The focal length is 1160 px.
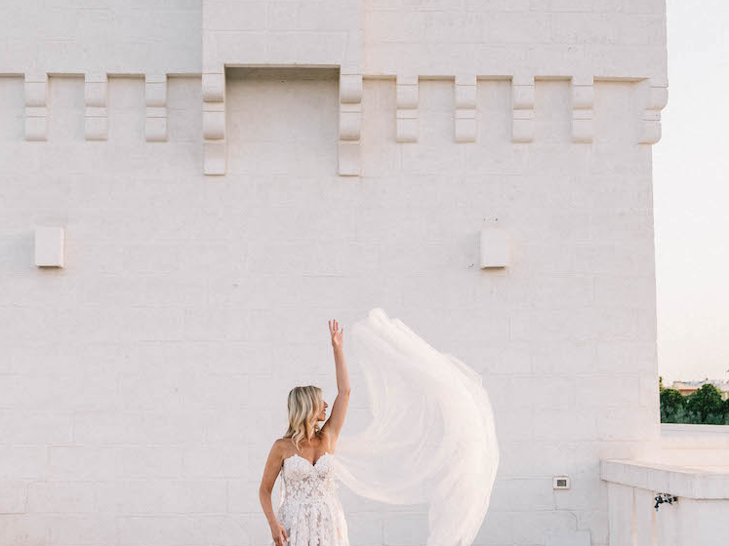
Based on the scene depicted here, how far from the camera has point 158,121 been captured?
27.1 ft

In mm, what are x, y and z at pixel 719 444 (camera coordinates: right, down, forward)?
(2737, 1310, 9133)

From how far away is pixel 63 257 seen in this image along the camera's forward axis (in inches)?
323

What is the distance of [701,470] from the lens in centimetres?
727

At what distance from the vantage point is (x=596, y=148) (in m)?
8.56

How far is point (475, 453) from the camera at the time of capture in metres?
6.36

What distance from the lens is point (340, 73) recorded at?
26.6 feet

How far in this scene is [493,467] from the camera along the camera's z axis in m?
6.42

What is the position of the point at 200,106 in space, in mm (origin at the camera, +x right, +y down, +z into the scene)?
(-1199, -1218, 8348)

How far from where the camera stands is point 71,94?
8310 millimetres

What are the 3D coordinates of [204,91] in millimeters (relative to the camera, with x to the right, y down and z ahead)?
(-1127, -1283, 8032)

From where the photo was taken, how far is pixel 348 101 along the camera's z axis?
814 centimetres
